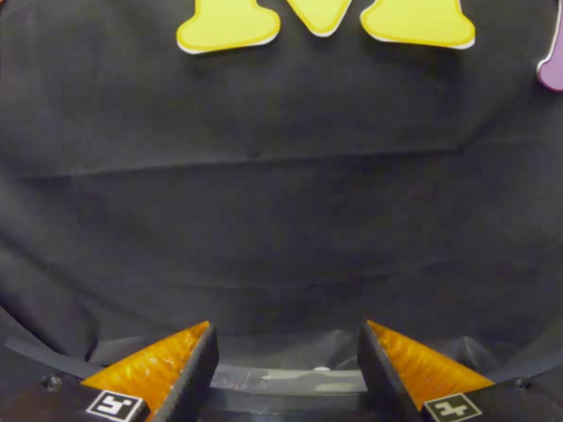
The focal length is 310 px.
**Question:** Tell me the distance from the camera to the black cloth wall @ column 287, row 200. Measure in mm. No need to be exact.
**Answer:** About 424 millimetres from the camera.

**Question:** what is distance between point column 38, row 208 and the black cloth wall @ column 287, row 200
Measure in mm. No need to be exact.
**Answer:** Around 430 millimetres, point to point.

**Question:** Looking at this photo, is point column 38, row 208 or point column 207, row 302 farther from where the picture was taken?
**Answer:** Point column 207, row 302 is further away.

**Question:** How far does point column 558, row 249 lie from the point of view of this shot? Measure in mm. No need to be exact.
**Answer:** Roughly 464 millimetres from the viewpoint.

